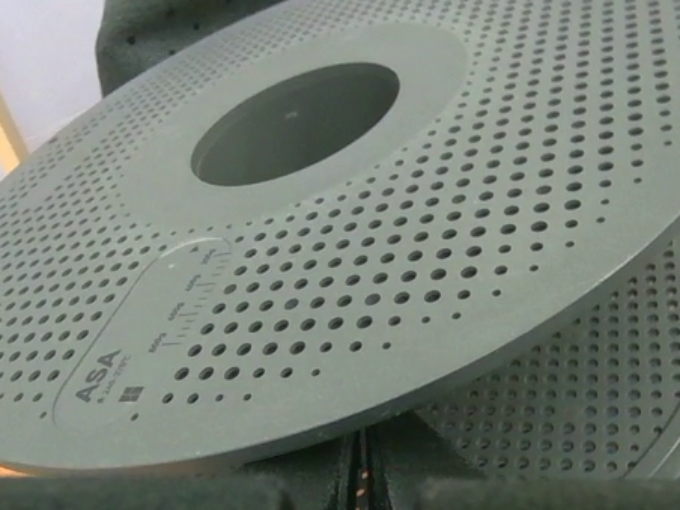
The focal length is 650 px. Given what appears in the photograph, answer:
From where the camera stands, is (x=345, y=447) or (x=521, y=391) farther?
(x=521, y=391)

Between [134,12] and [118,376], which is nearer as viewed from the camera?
[118,376]

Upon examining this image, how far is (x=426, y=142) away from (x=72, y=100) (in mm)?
547

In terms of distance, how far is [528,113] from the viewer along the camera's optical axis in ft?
0.408

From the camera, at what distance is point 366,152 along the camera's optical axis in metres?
0.134

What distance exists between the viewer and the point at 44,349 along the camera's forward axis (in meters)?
0.119

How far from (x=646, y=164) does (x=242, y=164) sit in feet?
0.345

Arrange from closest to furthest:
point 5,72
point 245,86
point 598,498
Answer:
point 598,498
point 245,86
point 5,72

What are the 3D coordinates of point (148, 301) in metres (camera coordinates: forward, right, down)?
(0.119, -0.035, 0.009)

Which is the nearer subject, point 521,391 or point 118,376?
point 118,376

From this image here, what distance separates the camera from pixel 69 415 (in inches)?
4.00

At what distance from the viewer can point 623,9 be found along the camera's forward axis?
0.143 m

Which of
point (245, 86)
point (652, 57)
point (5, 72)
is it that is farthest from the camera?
point (5, 72)

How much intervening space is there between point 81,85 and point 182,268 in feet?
1.779

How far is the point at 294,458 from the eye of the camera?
87 mm

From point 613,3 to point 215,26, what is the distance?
24.2 centimetres

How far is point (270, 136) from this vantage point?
18.0cm

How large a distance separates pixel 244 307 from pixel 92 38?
567 mm

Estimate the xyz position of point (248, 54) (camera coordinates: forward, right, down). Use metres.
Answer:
(0.204, -0.028, -0.061)

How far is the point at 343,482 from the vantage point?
81 mm

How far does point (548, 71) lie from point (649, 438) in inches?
3.19

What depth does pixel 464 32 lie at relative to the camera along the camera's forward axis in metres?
0.163

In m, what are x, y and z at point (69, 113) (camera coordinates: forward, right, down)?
(0.599, -0.241, -0.126)
